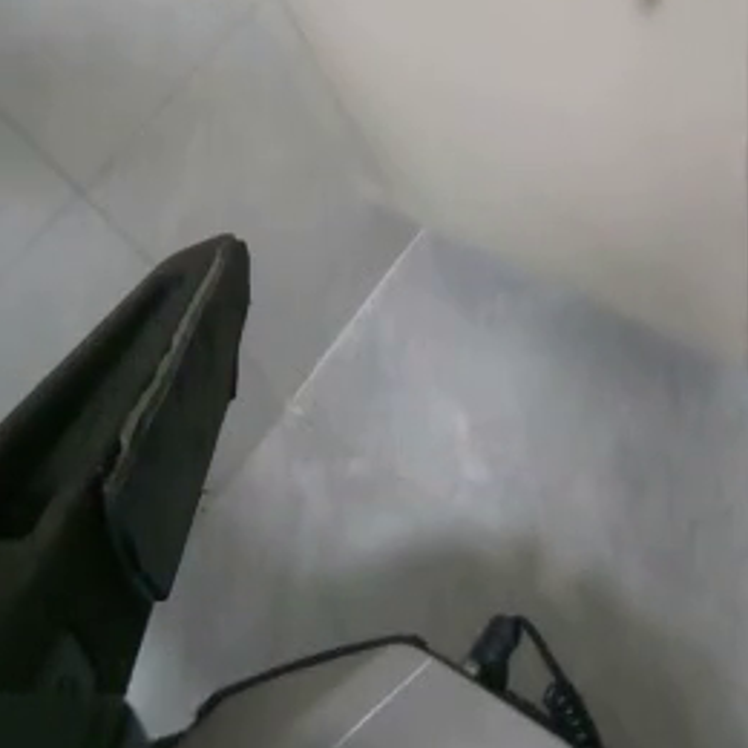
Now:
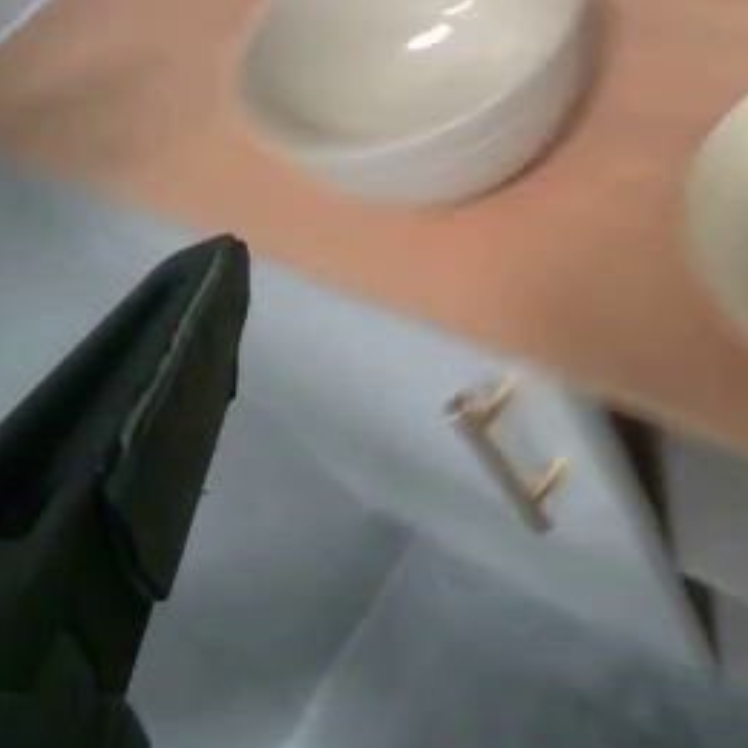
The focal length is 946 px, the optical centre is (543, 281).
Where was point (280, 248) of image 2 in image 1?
out of view
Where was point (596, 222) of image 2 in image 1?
out of view
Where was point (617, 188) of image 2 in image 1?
out of view
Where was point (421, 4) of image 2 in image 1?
out of view
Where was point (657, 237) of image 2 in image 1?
out of view
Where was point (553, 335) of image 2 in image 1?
out of view
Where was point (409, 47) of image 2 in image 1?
out of view
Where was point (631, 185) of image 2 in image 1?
out of view
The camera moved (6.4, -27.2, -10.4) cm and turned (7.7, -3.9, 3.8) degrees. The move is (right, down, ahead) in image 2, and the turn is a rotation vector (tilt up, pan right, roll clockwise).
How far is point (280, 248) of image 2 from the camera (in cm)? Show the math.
Match in image 1: out of view, so can't triangulate
Depth ≈ 47.7 cm
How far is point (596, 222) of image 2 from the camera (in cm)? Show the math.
Match in image 1: out of view, so can't triangulate
Depth ≈ 42.0 cm
